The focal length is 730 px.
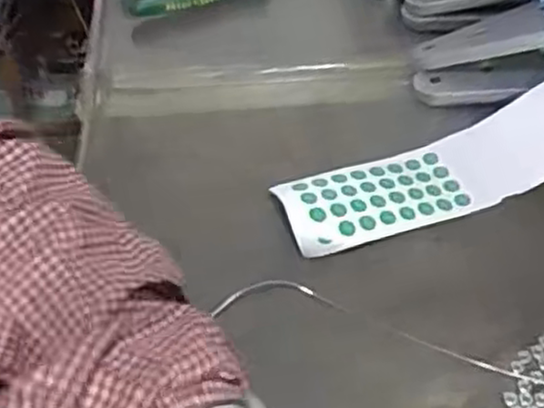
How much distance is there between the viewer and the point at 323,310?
1.280 feet

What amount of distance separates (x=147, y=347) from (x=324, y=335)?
132 millimetres

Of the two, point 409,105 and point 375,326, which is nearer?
point 375,326

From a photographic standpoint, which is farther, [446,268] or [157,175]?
[157,175]

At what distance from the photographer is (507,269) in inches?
15.99

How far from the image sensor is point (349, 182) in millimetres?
436

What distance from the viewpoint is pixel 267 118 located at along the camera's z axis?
1.577 feet

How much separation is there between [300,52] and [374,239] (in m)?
0.222

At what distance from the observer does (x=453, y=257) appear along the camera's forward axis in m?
0.411

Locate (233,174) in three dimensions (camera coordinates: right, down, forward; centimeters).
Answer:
(-2.3, -1.9, 46.0)

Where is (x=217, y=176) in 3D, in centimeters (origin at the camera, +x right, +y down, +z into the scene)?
(-3.4, -1.8, 46.3)

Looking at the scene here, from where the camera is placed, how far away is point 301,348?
0.377 meters

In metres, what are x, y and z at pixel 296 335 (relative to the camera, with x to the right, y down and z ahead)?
(0.013, 0.068, 0.381)

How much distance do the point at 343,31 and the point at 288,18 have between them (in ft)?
0.149

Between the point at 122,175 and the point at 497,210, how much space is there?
237mm

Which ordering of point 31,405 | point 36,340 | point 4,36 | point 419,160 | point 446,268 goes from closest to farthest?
point 31,405
point 36,340
point 446,268
point 419,160
point 4,36

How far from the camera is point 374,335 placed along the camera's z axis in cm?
38.3

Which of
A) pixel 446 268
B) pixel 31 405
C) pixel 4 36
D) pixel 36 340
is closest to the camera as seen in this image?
pixel 31 405

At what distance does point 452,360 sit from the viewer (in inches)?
14.76

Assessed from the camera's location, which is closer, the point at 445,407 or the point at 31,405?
the point at 31,405

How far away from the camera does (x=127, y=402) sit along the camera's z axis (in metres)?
0.248

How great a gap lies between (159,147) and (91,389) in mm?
249

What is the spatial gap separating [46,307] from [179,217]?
180mm
